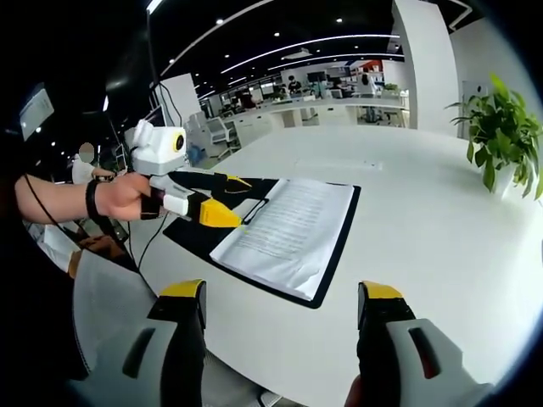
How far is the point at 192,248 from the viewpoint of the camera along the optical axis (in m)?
0.37

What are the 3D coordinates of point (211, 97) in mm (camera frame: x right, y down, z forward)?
(-2048, -3394, 4474)

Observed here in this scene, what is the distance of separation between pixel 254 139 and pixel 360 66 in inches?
170.52

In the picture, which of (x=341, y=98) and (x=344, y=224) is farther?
(x=341, y=98)

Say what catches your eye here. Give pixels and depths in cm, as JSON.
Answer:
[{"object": "pages", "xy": [293, 225], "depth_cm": 34.9}]

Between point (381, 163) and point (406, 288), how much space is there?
426 mm

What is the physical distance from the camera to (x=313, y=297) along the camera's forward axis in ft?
0.75

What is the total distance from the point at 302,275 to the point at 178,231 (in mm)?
373

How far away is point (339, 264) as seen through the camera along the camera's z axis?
0.26 meters

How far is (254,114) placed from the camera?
2.60 m

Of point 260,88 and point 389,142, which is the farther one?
point 260,88

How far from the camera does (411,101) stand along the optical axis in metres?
1.79

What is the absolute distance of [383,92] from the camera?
10.690ft

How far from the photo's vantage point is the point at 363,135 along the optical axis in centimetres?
74.9

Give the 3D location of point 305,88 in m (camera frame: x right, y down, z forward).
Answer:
(0.863, -3.742, 4.699)

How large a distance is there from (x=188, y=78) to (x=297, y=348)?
5.57 meters

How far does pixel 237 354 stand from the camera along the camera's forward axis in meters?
0.18

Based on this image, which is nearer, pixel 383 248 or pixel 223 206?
pixel 223 206
